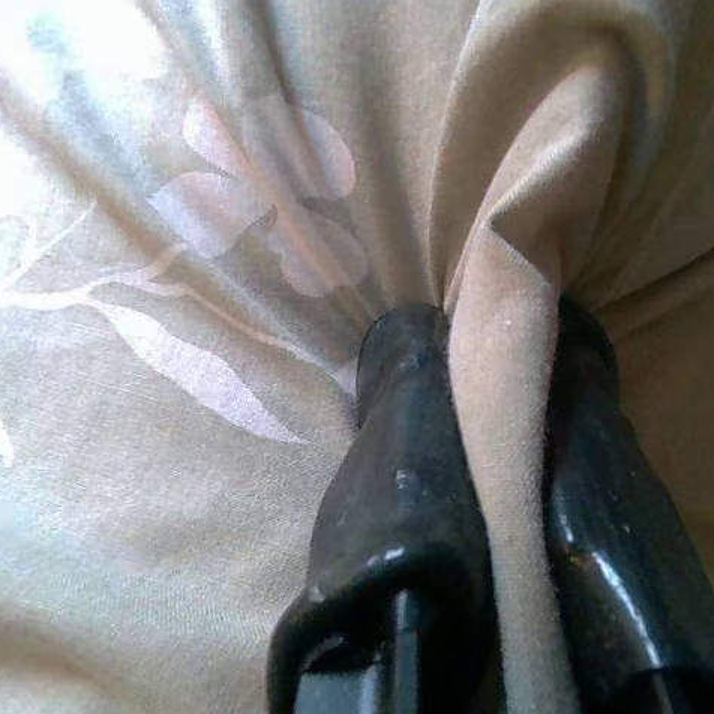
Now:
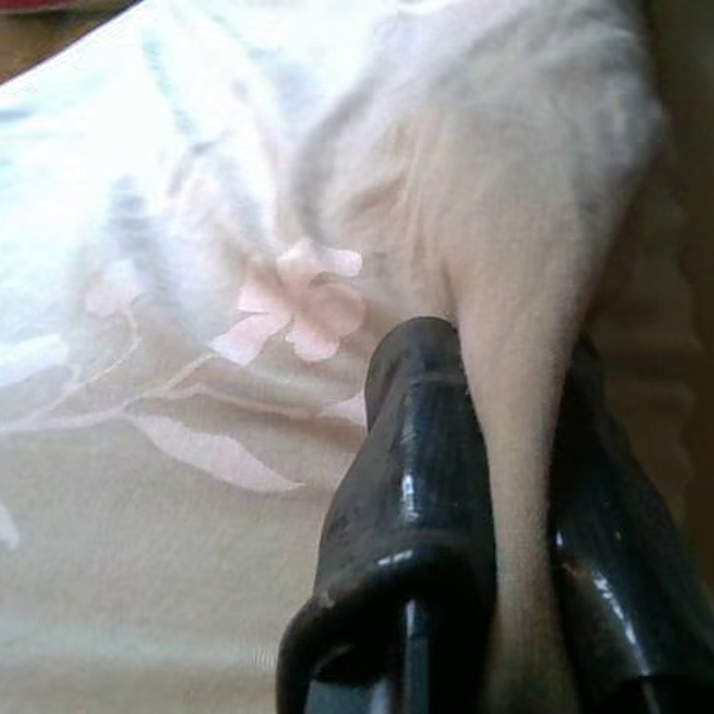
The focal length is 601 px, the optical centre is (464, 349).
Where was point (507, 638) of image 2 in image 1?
moved
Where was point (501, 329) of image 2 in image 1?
moved
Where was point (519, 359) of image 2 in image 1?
moved
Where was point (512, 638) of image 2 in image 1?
moved
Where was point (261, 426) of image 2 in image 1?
moved
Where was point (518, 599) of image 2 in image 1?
moved
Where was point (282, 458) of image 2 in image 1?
moved
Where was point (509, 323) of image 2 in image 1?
moved
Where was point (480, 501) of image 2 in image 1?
on the gripper
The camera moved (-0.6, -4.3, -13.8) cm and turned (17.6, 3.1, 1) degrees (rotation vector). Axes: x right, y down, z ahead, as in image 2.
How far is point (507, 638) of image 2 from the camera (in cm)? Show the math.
Match in image 1: it moved, so can't triangulate
Depth ≈ 5.4 cm
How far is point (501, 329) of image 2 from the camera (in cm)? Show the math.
Match in image 1: it moved, so can't triangulate
Depth ≈ 6.4 cm
